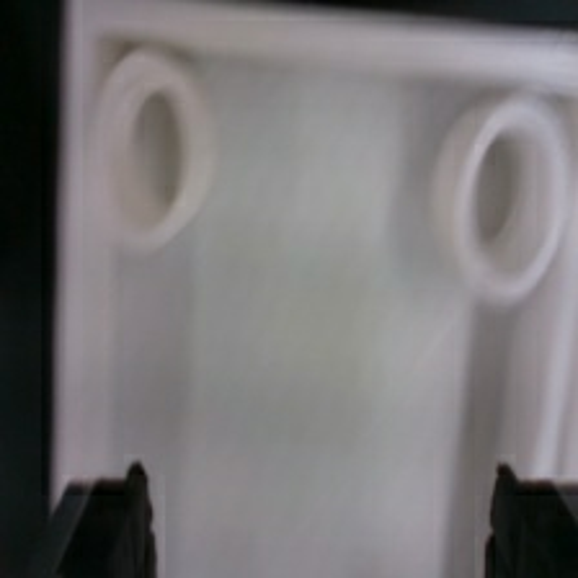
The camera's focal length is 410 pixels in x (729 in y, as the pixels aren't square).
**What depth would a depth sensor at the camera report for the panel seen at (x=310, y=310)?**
6 inches

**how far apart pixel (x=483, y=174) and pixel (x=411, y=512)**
3 inches

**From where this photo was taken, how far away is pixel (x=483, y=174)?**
6 inches

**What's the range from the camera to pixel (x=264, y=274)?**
6 inches

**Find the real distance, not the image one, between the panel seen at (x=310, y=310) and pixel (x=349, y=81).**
2 inches

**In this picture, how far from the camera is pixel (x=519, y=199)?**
6 inches

